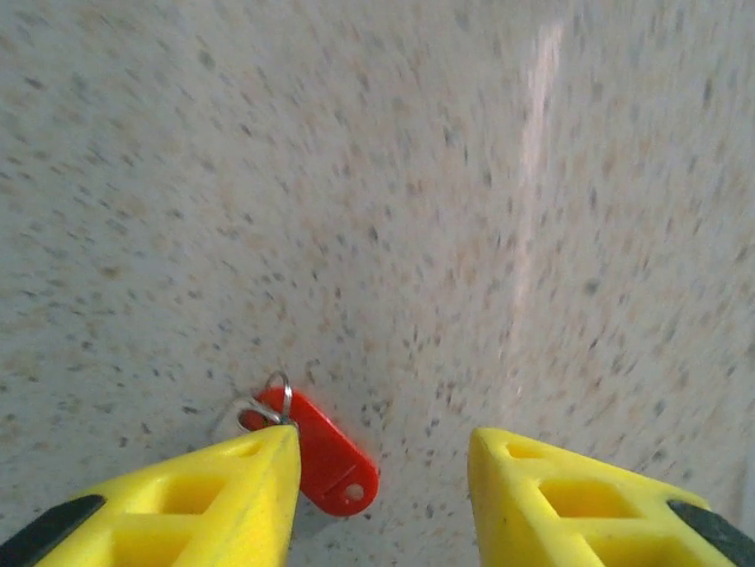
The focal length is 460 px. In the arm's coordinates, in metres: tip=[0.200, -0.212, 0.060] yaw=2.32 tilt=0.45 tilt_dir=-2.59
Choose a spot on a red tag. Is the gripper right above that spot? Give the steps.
Red tag: pixel (339, 475)
Where the gripper would land: (369, 387)
Gap right in the picture ~ -0.010 m
Gap up in the picture ~ -0.027 m
Picture right, in the arm's axes = (cos(yaw), sin(yaw)) = (cos(2.32), sin(2.32)) = (-0.681, 0.732)
Picture up, in the arm's axes = (-sin(yaw), cos(yaw)) = (-0.732, -0.681)
Move = gap right * picture right + gap up * picture up = -0.010 * (-0.681, 0.732) + (-0.027) * (-0.732, -0.681) = (0.027, 0.011) m
Target = tip + move = (0.200, -0.212) + (0.027, 0.011) = (0.227, -0.201) m
Distance to move = sqrt(0.027**2 + 0.011**2) = 0.029 m
Lined up (within 0.02 m)? 0.029 >= 0.02, so no
